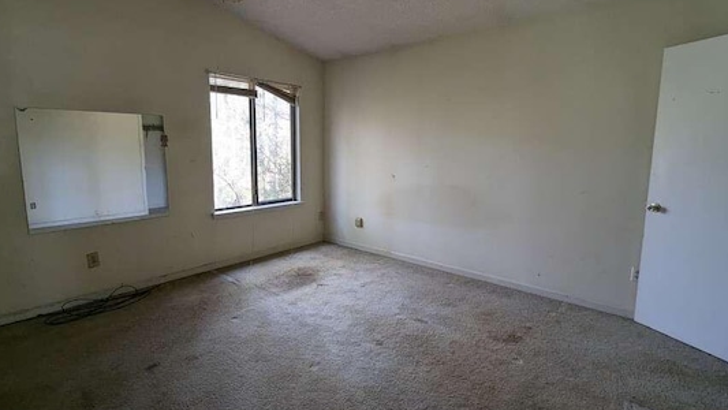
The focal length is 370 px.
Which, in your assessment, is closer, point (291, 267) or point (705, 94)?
point (705, 94)

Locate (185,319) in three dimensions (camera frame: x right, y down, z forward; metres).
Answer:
(-1.35, 0.86, 2.79)

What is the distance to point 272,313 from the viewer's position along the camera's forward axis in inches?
114

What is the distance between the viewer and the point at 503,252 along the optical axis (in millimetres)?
3486

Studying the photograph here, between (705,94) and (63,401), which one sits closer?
(63,401)

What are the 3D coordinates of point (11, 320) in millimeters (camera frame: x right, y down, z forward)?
(-2578, 840, 2673)

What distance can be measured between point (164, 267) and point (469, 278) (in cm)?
294

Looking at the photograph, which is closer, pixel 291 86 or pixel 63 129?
pixel 63 129

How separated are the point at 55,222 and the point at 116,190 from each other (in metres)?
0.48

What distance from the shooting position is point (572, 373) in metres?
2.22

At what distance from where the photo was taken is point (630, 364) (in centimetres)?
232

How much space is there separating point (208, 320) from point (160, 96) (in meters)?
2.03

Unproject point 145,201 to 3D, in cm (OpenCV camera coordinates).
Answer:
(-199, -3, 330)

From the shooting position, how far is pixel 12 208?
8.54 feet

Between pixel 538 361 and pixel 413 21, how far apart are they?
2887mm

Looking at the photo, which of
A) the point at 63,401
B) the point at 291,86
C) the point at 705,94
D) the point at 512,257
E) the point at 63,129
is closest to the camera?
the point at 63,401

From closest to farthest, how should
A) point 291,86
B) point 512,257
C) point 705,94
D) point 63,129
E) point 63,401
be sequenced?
point 63,401, point 705,94, point 63,129, point 512,257, point 291,86

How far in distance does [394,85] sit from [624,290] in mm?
2816

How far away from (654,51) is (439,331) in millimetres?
2478

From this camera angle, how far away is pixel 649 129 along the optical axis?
267 centimetres

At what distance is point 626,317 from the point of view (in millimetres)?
2896

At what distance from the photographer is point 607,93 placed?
280 cm

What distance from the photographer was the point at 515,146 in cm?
330
